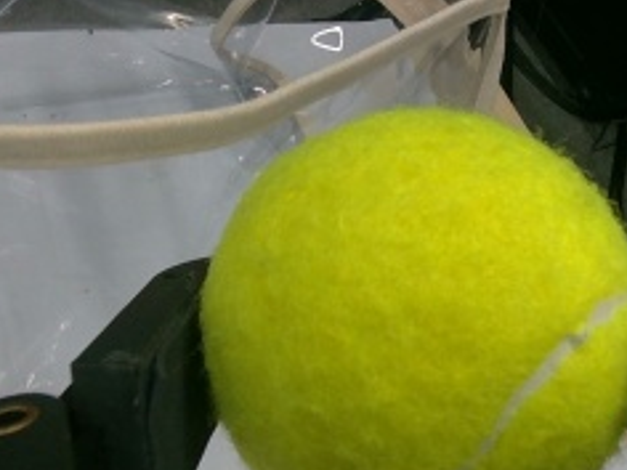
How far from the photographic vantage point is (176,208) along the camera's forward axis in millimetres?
363

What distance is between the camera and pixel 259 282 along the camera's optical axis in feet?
0.244

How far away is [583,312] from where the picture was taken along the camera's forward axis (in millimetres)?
65

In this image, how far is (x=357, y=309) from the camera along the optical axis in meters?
0.067

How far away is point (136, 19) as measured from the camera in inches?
16.55

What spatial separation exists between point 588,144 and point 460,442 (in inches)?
63.94

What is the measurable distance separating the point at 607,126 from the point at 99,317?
5.199 feet

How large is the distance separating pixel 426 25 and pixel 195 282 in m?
0.122

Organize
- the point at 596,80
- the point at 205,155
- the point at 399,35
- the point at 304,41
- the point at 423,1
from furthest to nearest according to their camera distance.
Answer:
the point at 596,80
the point at 304,41
the point at 205,155
the point at 423,1
the point at 399,35

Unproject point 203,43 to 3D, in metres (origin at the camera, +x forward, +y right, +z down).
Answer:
(0.416, -0.076, -0.133)

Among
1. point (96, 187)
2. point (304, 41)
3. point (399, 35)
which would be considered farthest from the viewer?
point (304, 41)

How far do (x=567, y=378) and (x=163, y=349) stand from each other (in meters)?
0.049

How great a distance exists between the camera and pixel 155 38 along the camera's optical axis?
415mm

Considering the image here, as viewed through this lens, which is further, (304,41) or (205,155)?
(304,41)

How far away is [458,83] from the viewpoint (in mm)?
255

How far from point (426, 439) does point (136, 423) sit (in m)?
0.034

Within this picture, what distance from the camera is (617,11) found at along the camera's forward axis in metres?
1.367

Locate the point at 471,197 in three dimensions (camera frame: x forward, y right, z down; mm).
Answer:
(69, 19, -4)

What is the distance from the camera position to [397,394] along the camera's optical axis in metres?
0.065

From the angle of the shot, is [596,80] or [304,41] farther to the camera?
[596,80]

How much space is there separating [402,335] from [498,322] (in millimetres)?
11

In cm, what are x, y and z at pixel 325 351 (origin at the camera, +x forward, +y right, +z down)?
(6.8, 0.2, 1.4)
